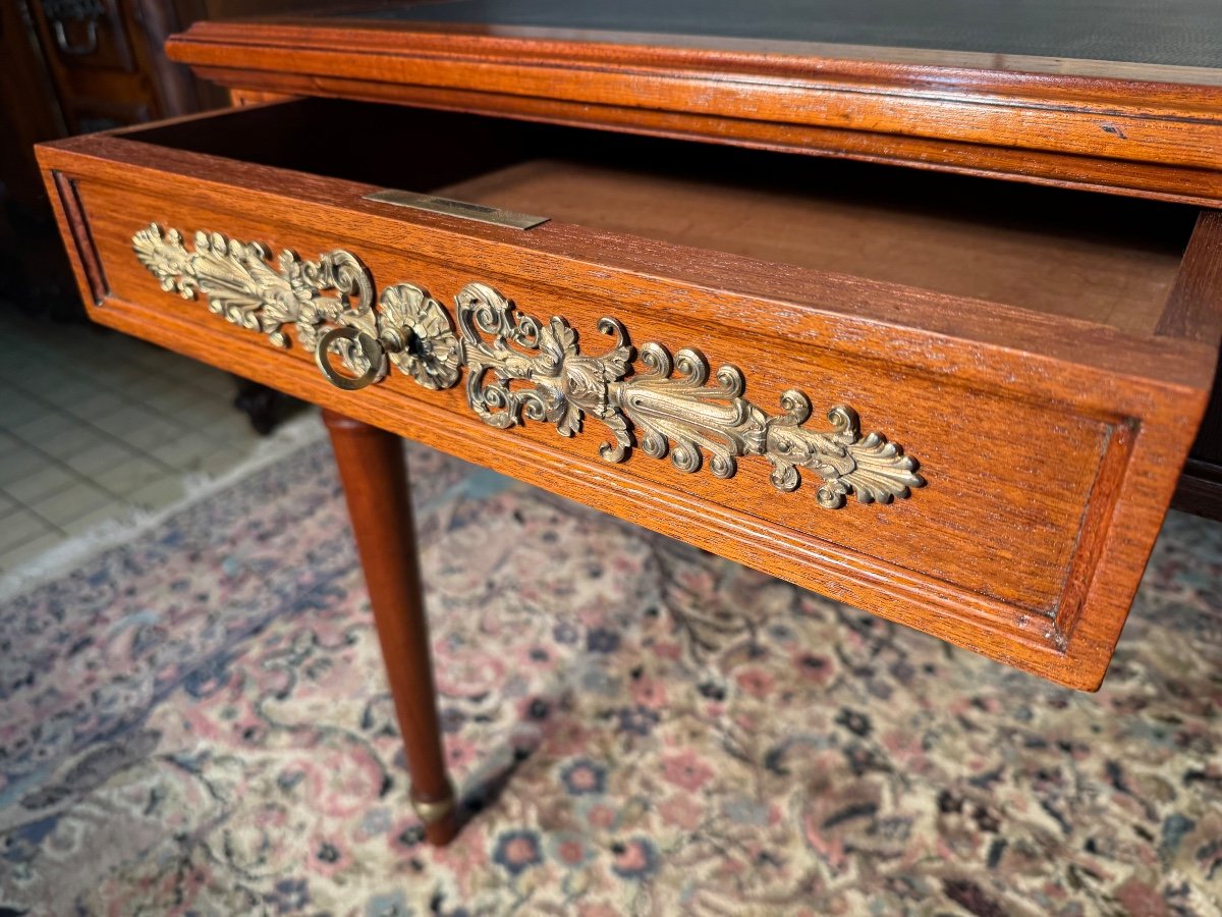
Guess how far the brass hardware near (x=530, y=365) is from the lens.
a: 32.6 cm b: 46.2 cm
b
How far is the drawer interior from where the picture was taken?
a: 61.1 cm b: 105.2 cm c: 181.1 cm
a
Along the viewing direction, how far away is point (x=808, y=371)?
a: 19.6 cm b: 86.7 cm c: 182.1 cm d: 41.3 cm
d
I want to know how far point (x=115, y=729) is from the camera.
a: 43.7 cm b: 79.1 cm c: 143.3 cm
b
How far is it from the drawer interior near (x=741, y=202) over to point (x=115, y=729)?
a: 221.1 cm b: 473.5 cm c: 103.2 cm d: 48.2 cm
d
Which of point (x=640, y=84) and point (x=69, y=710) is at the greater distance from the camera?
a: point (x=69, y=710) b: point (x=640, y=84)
a
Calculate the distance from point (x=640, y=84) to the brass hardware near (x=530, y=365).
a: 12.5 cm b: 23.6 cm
a
